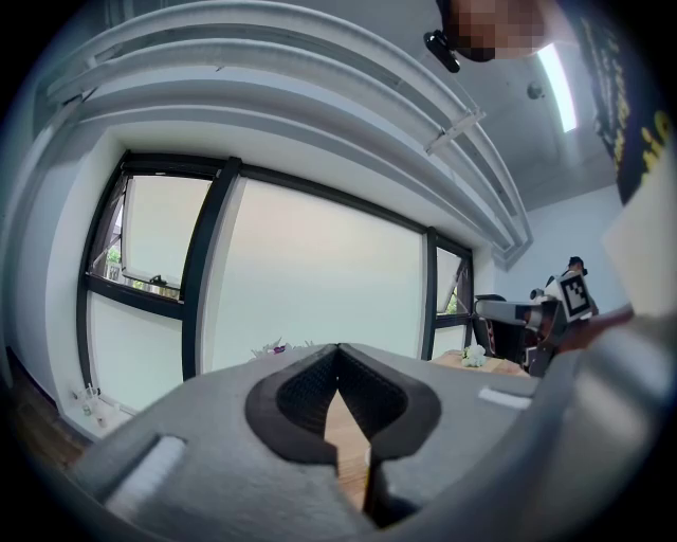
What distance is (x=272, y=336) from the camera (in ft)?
2.720

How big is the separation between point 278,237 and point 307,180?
1.385 ft

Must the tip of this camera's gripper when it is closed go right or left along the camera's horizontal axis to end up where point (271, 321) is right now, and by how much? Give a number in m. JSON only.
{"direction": "left", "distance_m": 0.386}

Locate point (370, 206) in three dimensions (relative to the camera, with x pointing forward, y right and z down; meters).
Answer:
(1.138, 0.241, -0.466)

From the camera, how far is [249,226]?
2.780 ft

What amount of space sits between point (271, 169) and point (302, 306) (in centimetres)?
86.8

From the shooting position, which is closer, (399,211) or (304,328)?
(304,328)

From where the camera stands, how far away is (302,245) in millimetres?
959

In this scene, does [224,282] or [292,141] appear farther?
[224,282]

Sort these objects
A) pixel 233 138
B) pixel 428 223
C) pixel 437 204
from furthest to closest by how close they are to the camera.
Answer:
pixel 428 223 → pixel 437 204 → pixel 233 138

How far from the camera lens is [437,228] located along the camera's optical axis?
1.375m

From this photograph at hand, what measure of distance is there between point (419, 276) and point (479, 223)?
3.484 feet

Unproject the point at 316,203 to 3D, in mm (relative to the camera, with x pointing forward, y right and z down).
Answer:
(1030, -146, -443)

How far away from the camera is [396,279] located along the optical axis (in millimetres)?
1224

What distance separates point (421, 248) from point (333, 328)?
3.571 feet

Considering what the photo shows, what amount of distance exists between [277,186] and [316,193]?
260mm

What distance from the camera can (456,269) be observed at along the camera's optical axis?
5.980 ft

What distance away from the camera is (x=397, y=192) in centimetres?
97.4

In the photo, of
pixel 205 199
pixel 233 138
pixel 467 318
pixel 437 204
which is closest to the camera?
pixel 233 138

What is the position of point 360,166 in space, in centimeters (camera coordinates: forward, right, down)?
(79.7, 12.1, -57.1)

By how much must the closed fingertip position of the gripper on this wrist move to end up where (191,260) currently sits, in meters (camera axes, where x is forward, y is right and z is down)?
(0.505, -0.718, -0.093)

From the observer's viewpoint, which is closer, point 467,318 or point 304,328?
point 304,328

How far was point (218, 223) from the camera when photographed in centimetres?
71.9

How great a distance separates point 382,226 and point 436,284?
0.726 metres

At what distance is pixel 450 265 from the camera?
1.741 m

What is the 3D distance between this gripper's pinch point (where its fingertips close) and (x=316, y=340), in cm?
91.2

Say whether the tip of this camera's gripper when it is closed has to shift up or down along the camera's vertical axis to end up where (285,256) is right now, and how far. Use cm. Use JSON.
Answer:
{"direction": "up", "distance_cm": 12.7}
